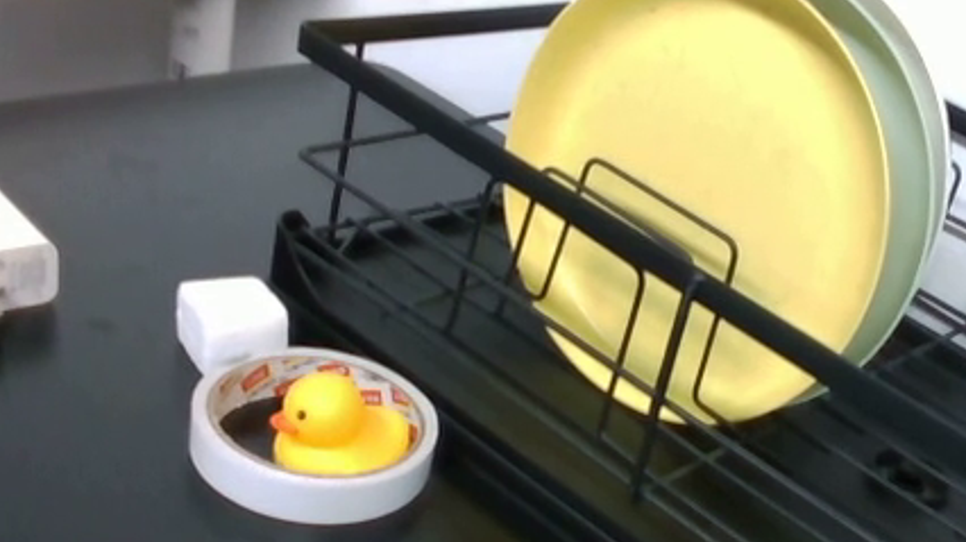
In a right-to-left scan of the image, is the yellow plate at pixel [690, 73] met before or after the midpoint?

before

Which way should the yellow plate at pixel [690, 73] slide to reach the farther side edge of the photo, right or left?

left

